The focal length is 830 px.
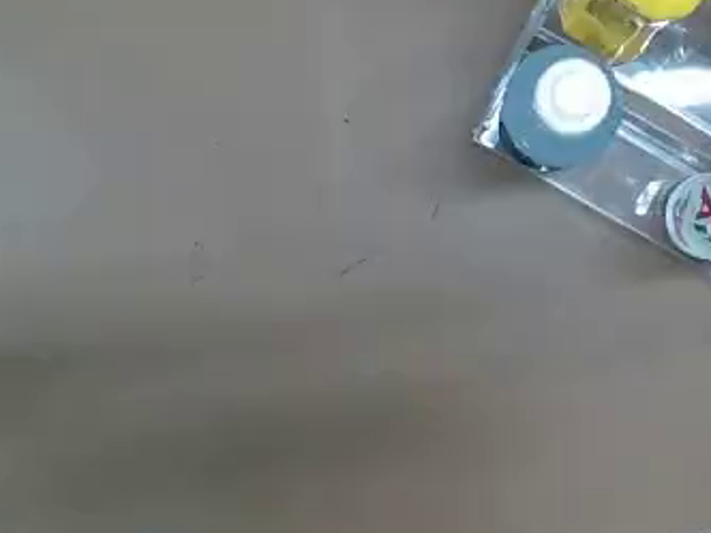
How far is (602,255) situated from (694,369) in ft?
0.389

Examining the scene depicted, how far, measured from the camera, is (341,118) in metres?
0.657

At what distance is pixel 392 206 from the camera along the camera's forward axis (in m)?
0.658

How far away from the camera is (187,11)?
66.7 cm

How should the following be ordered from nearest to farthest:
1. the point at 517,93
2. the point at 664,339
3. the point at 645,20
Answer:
the point at 645,20, the point at 517,93, the point at 664,339

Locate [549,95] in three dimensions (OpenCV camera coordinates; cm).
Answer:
(10.1, -8.9, 42.0)

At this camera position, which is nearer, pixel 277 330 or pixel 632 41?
pixel 632 41

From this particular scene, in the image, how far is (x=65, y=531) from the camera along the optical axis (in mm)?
722

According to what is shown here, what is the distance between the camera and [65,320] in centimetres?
70.5

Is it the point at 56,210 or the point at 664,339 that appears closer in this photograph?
the point at 664,339

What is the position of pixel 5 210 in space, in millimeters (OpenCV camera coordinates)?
(-274, -45, 704)

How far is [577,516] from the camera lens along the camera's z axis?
659 millimetres

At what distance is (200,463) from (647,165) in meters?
0.431

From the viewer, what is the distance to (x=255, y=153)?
670 mm

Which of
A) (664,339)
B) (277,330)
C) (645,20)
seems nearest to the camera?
(645,20)

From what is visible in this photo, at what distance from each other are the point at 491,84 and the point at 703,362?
10.99 inches

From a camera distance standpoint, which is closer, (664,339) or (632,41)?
(632,41)

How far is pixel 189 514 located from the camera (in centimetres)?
70.5

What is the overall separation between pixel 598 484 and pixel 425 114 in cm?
32.9

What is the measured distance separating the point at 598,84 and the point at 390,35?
26.4 centimetres

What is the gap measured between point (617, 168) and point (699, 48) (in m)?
0.113

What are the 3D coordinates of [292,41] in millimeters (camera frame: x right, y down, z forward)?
(-47, -175, 657)

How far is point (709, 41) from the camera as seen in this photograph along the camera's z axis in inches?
21.55
